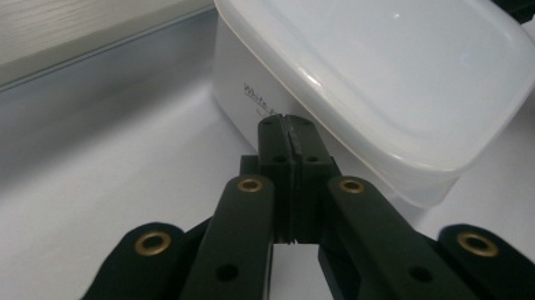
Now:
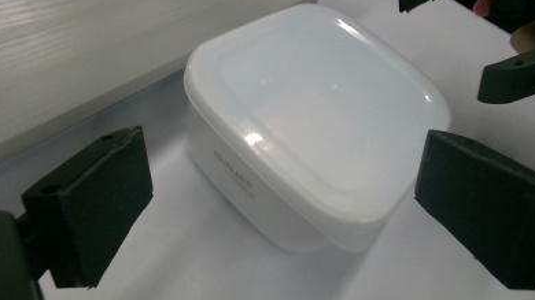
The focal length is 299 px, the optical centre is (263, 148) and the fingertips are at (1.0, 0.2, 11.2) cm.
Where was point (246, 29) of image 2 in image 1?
out of view
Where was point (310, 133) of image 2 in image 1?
[366, 60]
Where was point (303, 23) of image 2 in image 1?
out of view
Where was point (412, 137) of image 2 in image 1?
[493, 82]
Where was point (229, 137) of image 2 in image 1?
[266, 54]
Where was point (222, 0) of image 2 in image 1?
out of view
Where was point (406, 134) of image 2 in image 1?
[486, 78]
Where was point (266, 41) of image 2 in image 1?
out of view
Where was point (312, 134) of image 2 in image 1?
[368, 62]
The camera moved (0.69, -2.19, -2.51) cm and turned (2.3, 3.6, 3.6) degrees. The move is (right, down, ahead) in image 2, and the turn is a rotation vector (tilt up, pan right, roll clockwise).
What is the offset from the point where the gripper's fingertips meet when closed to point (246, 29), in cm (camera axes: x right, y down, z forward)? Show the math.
Match in image 1: out of view, so can't triangulate
Estimated depth ≈ 15.7 cm
Right of the camera = (x - centre x) × depth / focal length = (246 - 263) × 15.7 / 299 = -0.9 cm
Down from the camera = (y - centre y) × depth / focal length = (29 - 148) × 15.7 / 299 = -6.2 cm
Offset = (right, down, depth) - fingertips = (-0.9, -6.2, 15.7) - (1.0, 0.2, 11.2) = (-1.9, -6.4, 4.5) cm
Between the fingers? no
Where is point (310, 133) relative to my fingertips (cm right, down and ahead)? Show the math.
Match in image 1: (366, 60)
Lens distortion: small
Corrected for the turn = (366, 60) rotated by (-2.3, -3.6, -3.6) degrees = (339, 69)
Parallax in y = 69 - 133 = -64 px
Pixels from centre = 69 - 148 = -79 px
Depth = (focal length × move down - pixels from centre × move ahead) / parallax = (299 × (-2.19) - (-79) × (-2.51)) / (-64) = (-654.81 - 198.29) / (-64) = -853.1 / (-64) = 13.3 cm
Right of the camera = (x - centre x) × depth / focal length = (310 - 263) × 13.3 / 299 = 2.1 cm
Down from the camera = (y - centre y) × depth / focal length = (133 - 148) × 13.3 / 299 = -0.7 cm
Offset = (right, down, depth) - fingertips = (2.1, -0.7, 13.3) - (1.0, 0.2, 11.2) = (1.1, -0.9, 2.1) cm
Between the fingers? no
